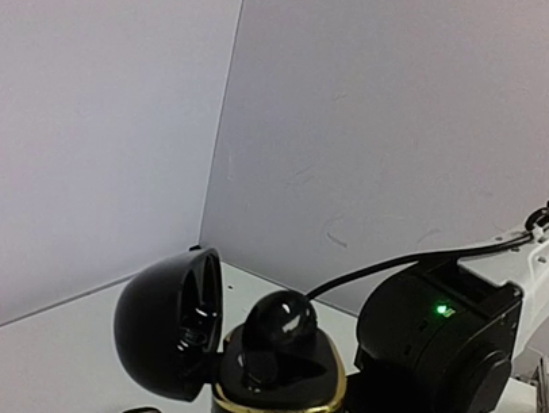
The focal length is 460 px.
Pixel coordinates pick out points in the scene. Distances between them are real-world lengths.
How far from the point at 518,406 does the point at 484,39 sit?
593 millimetres

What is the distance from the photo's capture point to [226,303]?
0.771 metres

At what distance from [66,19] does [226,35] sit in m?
0.377

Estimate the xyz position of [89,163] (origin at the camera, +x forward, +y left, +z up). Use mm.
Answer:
(664, 281, 68)

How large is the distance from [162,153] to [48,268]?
0.292 meters

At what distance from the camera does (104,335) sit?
601 millimetres

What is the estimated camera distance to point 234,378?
76 millimetres

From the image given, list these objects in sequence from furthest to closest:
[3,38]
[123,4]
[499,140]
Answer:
[499,140], [123,4], [3,38]

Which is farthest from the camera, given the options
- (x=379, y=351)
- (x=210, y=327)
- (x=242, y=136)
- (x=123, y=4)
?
(x=242, y=136)

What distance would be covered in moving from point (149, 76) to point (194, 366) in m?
0.706

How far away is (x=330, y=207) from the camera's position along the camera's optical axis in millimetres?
859

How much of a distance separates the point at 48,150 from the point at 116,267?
0.912 ft

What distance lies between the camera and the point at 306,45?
823mm

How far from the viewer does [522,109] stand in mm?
674

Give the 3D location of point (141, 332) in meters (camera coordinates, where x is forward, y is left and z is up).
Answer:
(0.084, 0.026, -0.024)

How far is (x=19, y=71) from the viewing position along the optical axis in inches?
19.87

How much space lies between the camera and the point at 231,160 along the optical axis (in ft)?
3.075

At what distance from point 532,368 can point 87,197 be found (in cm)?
83.0

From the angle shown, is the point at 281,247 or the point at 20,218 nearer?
the point at 20,218

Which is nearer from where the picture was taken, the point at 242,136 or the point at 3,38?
the point at 3,38

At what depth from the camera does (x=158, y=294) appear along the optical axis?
88 millimetres

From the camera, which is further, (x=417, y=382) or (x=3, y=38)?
(x=3, y=38)

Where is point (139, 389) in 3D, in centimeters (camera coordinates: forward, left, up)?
(51.0, 16.3, -21.9)
